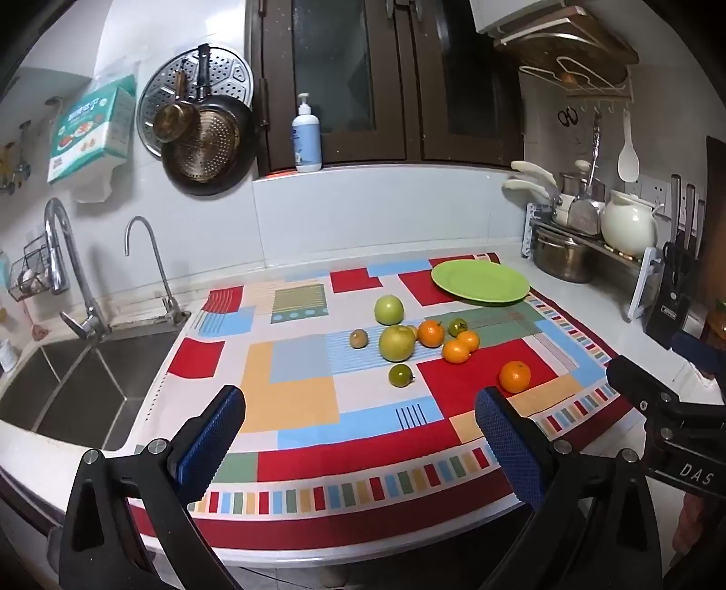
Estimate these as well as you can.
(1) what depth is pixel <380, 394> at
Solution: 32.5 centimetres
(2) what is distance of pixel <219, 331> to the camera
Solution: 46.8 centimetres
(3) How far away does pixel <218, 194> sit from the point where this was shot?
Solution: 52.0 centimetres
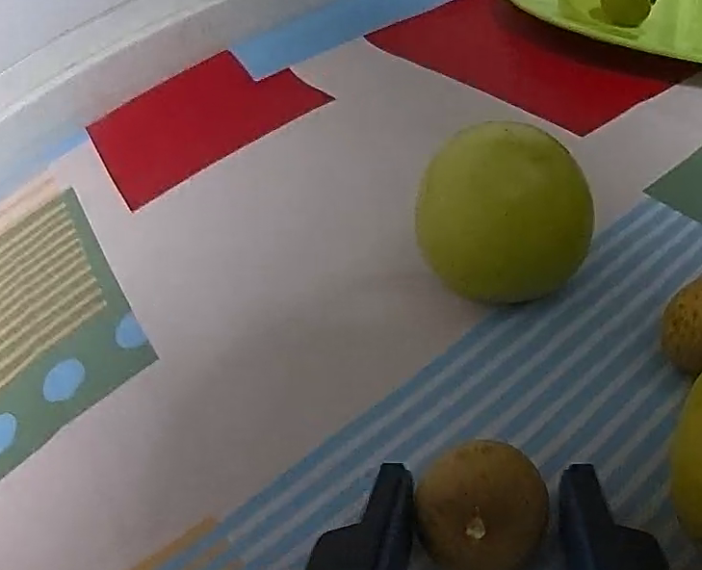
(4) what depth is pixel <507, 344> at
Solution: 15.1 centimetres
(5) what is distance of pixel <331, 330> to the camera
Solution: 16.8 centimetres
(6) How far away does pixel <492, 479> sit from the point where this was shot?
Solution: 10.2 centimetres
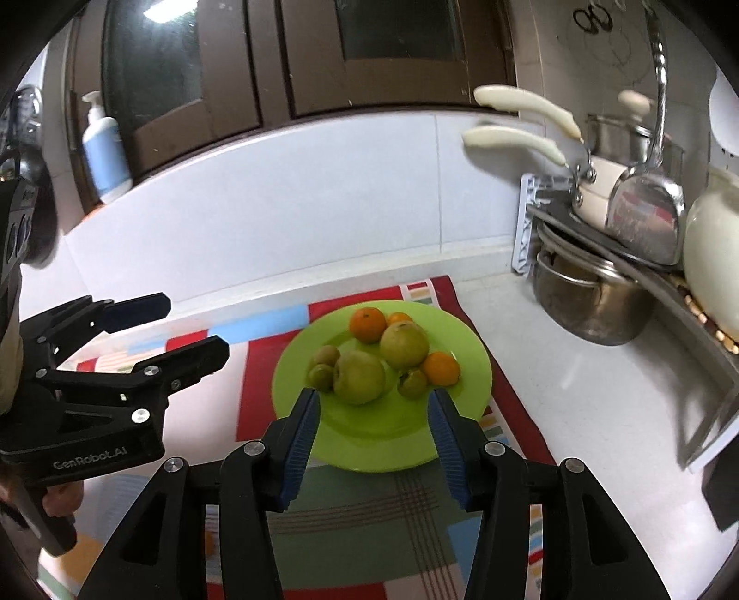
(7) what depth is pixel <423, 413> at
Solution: 24.6 centimetres
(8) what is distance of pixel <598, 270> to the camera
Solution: 23.0 centimetres
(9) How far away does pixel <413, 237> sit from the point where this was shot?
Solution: 38.1 centimetres
